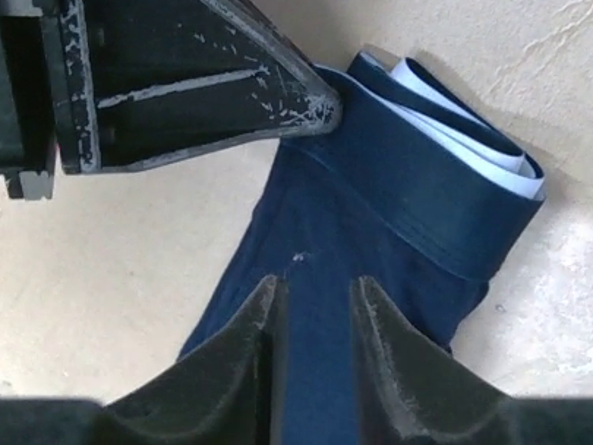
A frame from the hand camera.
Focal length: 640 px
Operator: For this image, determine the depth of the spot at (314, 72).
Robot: roughly 19.4 centimeters
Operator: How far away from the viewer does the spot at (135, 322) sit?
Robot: roughly 30.6 centimeters
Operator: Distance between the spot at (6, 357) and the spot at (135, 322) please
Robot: roughly 11.5 centimeters
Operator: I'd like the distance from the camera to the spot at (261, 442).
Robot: roughly 8.9 centimeters
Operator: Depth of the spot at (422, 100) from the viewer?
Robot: roughly 19.7 centimeters
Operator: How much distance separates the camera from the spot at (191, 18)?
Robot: roughly 17.1 centimeters
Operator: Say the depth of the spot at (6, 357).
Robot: roughly 37.1 centimeters
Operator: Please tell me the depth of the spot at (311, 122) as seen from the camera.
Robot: roughly 20.2 centimeters
